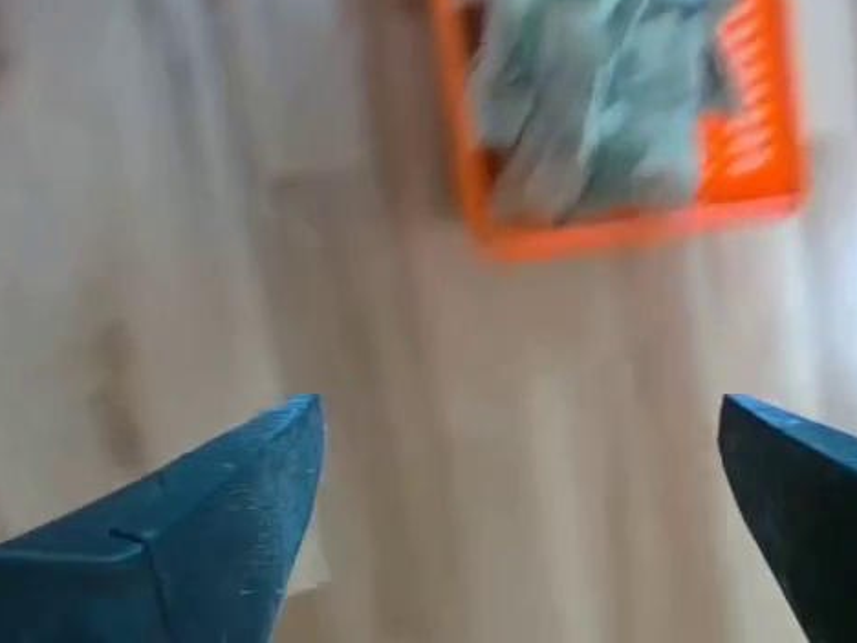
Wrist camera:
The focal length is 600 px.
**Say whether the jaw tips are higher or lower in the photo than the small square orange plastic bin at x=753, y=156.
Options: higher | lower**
lower

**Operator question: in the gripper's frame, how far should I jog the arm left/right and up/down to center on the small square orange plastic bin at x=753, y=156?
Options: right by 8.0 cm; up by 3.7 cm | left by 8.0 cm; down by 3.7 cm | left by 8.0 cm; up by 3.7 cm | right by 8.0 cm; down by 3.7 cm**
right by 8.0 cm; up by 3.7 cm

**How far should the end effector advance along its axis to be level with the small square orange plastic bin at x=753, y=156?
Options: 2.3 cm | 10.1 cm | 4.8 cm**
10.1 cm

